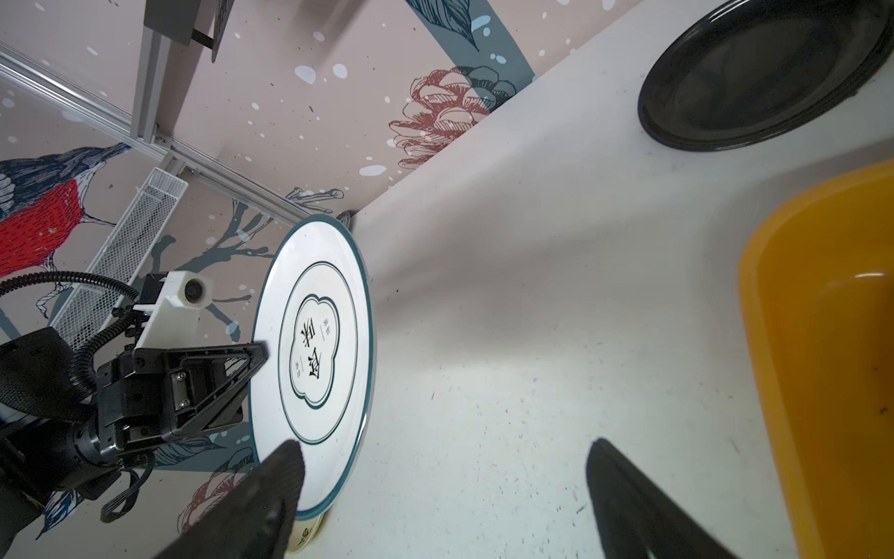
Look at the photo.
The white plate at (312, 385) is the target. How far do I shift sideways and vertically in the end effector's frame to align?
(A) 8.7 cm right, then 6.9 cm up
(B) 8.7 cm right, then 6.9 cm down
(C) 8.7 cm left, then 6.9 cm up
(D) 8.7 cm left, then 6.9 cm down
D
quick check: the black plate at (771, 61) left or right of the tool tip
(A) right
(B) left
A
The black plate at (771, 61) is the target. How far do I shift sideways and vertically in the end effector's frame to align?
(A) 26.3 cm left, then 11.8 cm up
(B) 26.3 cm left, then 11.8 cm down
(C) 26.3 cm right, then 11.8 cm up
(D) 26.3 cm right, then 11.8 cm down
C
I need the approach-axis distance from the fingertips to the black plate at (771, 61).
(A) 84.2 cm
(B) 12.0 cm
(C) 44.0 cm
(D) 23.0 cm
D
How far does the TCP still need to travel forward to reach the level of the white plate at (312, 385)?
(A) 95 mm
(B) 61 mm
A
